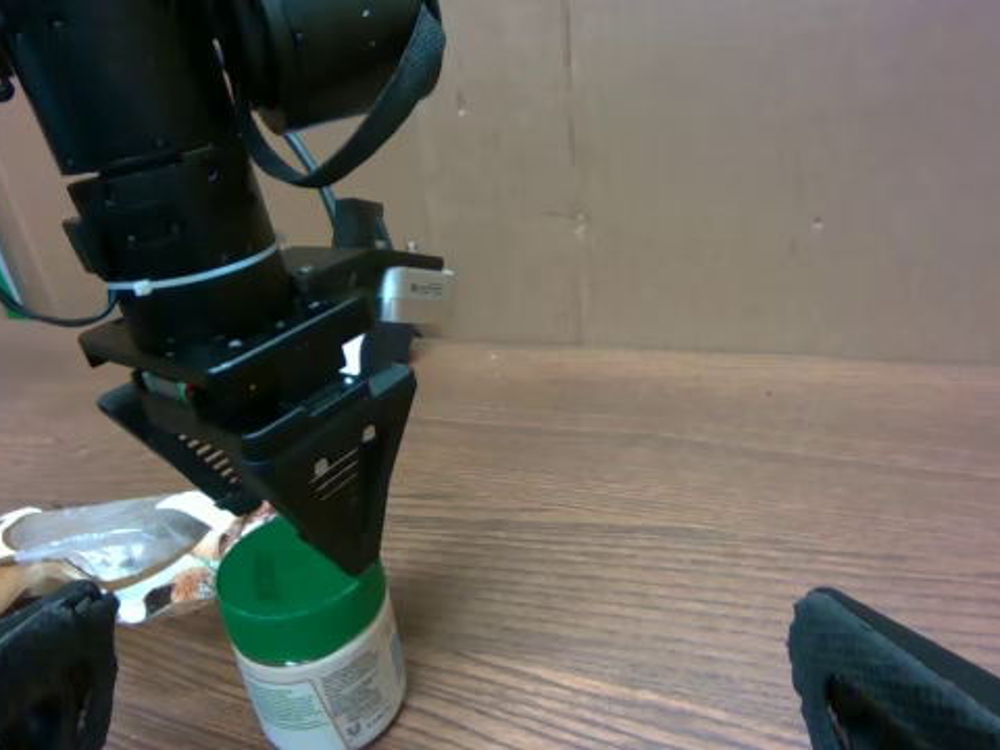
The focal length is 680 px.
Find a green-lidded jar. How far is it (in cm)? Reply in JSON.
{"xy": [311, 623], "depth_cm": 24.9}
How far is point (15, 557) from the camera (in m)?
0.344
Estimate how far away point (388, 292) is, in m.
0.269
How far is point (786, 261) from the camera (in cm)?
55.5
